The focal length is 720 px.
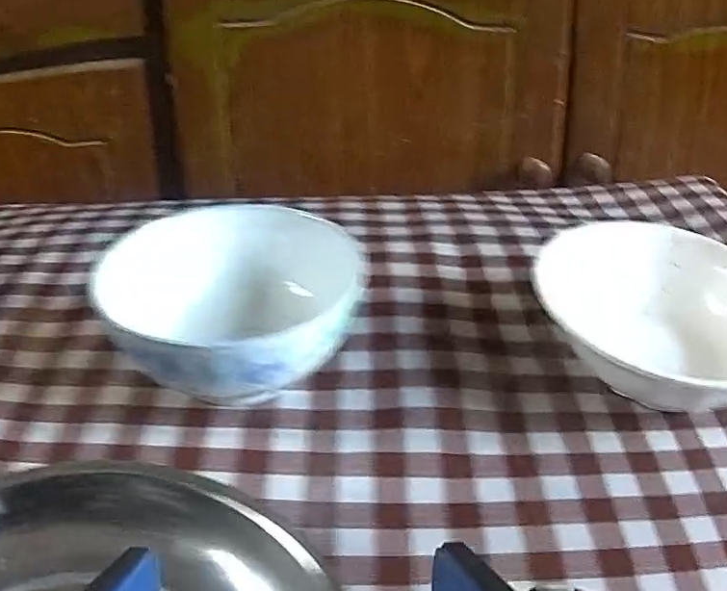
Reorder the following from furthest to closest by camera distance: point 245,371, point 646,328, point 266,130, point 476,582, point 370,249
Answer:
1. point 266,130
2. point 370,249
3. point 646,328
4. point 245,371
5. point 476,582

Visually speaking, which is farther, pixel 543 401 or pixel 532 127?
pixel 532 127

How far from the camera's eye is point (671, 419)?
34.4cm

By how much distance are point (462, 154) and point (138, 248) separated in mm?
397

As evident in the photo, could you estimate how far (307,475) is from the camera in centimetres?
30.8

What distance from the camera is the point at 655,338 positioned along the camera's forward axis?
39.2cm

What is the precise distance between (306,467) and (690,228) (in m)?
0.377

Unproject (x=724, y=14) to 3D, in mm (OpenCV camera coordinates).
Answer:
(346, -275, 585)

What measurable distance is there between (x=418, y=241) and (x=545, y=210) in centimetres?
13.7

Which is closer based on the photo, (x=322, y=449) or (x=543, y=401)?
(x=322, y=449)

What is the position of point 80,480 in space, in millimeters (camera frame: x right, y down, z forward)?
(-109, 70, 255)

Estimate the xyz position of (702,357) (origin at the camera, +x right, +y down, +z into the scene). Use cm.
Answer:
(19.2, 3.0, 37.2)

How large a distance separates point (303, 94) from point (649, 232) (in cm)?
36.3

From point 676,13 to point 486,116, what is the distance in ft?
0.704

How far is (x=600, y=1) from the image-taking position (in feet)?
1.945

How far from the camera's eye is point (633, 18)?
59.8cm

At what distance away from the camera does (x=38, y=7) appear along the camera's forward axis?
2.027 ft

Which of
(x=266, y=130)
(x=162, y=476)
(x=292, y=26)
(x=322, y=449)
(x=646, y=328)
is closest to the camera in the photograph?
(x=162, y=476)

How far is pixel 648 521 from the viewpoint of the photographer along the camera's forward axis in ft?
0.931

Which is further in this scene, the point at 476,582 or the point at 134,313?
the point at 134,313

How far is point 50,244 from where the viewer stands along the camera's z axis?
49.5cm

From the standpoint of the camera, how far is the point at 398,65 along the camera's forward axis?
635 millimetres

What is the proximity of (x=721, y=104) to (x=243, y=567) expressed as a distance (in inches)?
24.80
